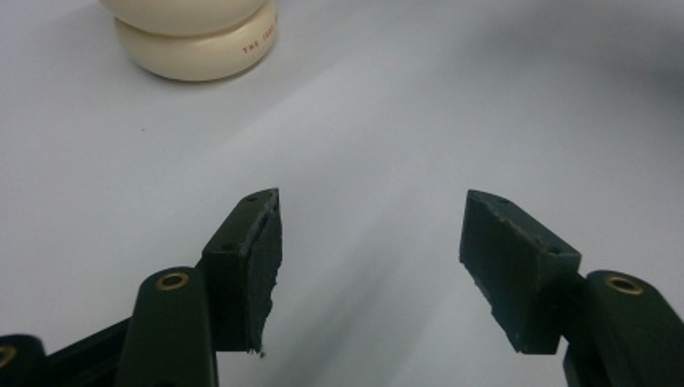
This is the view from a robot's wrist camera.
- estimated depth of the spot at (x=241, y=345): 7.4 cm
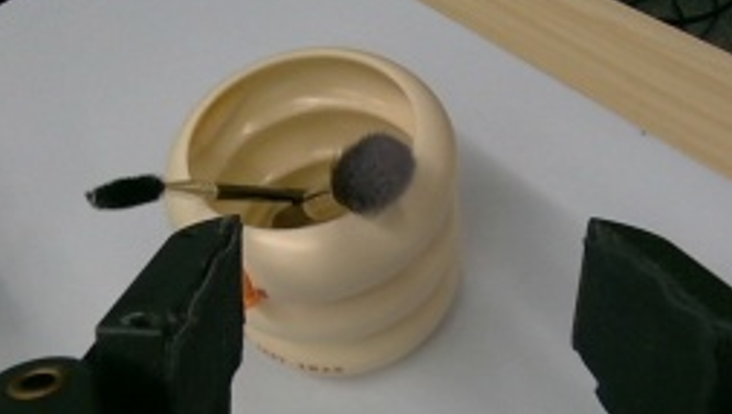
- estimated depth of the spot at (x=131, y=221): 32.9 cm
